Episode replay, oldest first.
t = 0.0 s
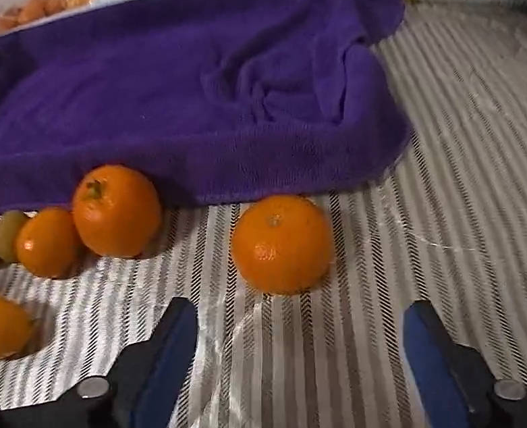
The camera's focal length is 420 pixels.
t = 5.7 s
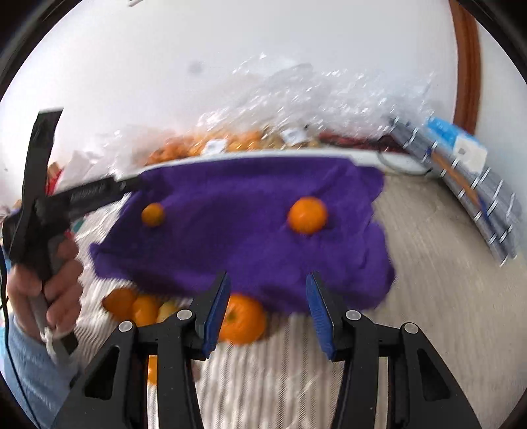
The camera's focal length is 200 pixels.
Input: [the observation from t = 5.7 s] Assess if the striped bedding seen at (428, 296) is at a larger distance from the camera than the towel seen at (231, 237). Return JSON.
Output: {"estimate": false}
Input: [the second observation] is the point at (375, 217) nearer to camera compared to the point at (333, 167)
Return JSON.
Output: {"estimate": true}
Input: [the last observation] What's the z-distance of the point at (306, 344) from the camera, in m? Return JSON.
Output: {"estimate_m": 0.144}
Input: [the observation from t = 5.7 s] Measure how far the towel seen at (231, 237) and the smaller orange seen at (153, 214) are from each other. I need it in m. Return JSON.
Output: {"estimate_m": 0.120}
